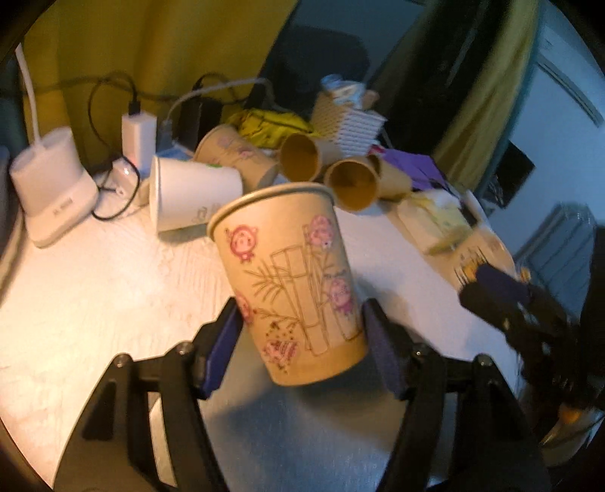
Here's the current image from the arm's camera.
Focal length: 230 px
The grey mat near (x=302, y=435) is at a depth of 11.9 centimetres.
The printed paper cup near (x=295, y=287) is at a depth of 9.2 centimetres.
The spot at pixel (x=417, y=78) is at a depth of 73.3 centimetres.
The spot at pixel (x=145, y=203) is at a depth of 20.8 centimetres.
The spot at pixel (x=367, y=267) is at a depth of 25.6 centimetres.
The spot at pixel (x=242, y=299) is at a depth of 10.0 centimetres.
